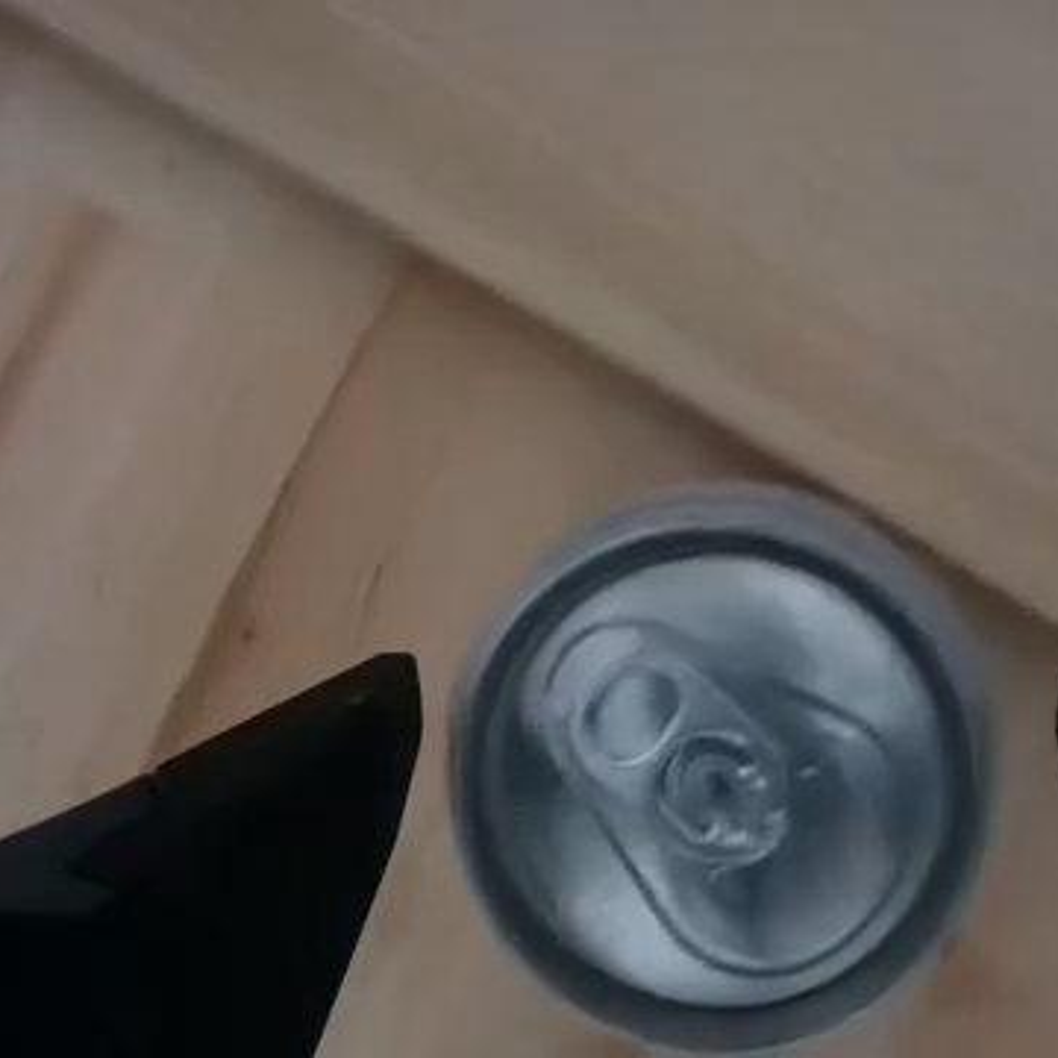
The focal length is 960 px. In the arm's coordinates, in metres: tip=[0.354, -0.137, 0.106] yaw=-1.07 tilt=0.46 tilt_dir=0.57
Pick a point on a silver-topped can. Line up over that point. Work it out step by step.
Silver-topped can: pixel (724, 753)
Spot straight below the gripper: (750, 704)
Gap right in the picture ≈ -0.003 m
Gap up in the picture ≈ -0.003 m
Picture right, in the arm's axes = (cos(yaw), sin(yaw)) = (cos(-1.07), sin(-1.07)) = (0.480, -0.877)
Picture up, in the arm's axes = (-sin(yaw), cos(yaw)) = (0.877, 0.480)
Move = gap right × picture right + gap up × picture up = -0.003 × (0.480, -0.877) + (-0.003) × (0.877, 0.480) = (-0.004, 0.001) m
Target = tip + move = (0.354, -0.137) + (-0.004, 0.001) = (0.350, -0.136) m
Distance to move = √((-0.004)² + 0.001²) = 0.004 m
Lined up to begin with (within 0.02 m)? 0.004 < 0.02, so yes
